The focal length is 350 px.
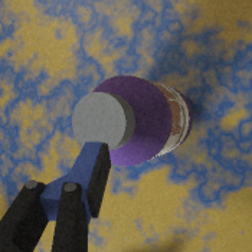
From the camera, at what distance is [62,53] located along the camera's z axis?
12.18 inches

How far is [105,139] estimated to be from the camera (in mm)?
174

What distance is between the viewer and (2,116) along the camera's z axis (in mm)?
338

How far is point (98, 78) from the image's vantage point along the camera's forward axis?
29.7 cm

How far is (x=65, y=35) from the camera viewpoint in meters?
0.31

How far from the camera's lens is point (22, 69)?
1.072 feet
